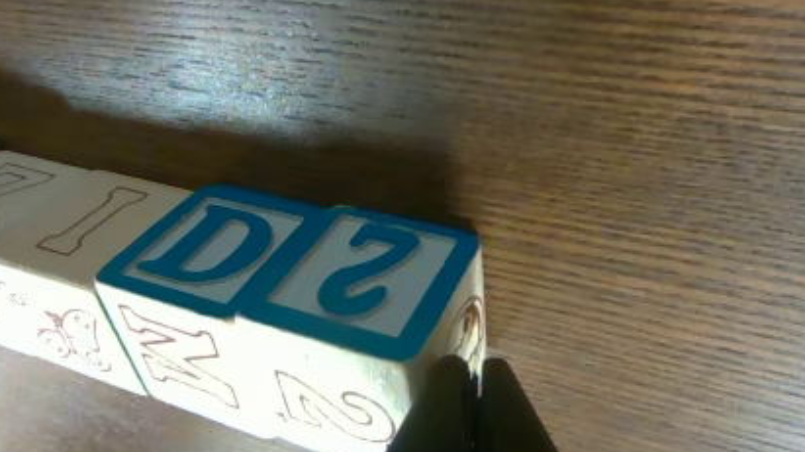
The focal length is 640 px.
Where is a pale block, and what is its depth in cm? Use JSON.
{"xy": [47, 255], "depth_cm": 11.5}
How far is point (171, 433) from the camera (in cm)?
20.3
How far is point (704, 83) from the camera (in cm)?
8.0
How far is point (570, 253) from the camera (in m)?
0.10
